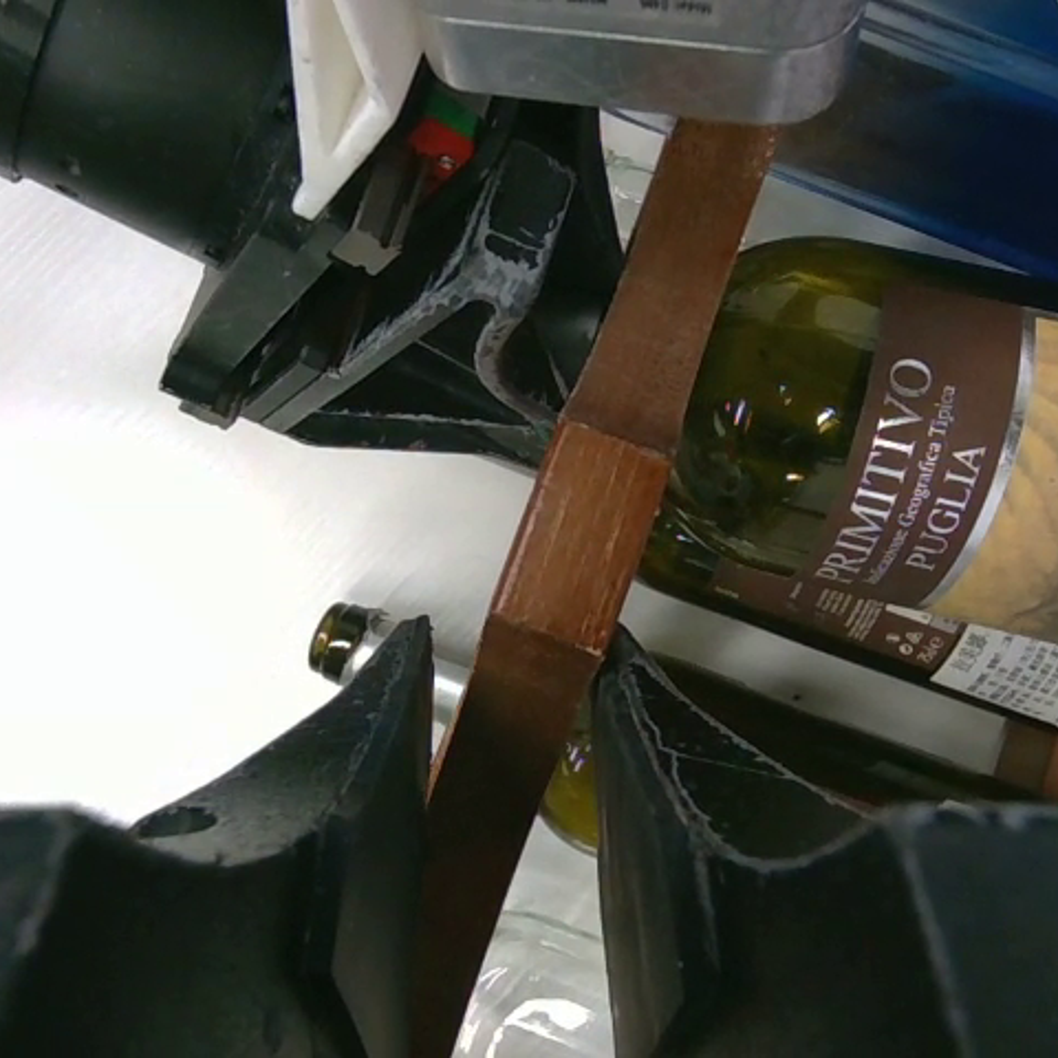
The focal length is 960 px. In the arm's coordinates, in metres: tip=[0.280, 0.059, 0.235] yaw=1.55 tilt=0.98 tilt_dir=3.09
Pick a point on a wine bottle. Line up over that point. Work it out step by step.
Wine bottle: at (873, 772)
Where the gripper would land: (511, 639)
Error right in the image ≈ 0.120 m
Error up in the image ≈ -0.048 m
Image right, in the arm's axes = (cos(yaw), sin(yaw)) = (cos(1.55), sin(1.55)) = (0.021, 1.000)
Image up, in the arm's axes = (-sin(yaw), cos(yaw)) = (-1.000, 0.021)
Move = error right × image right + error up × image up = 0.120 × (0.021, 1.000) + (-0.048) × (-1.000, 0.021) = (0.051, 0.119) m
Goal = tip + move = (0.280, 0.059) + (0.051, 0.119) = (0.331, 0.178) m
Length of the move = √(0.051² + 0.119²) = 0.129 m
Lined up already (within 0.02 m)? 0.129 ≥ 0.02, so no
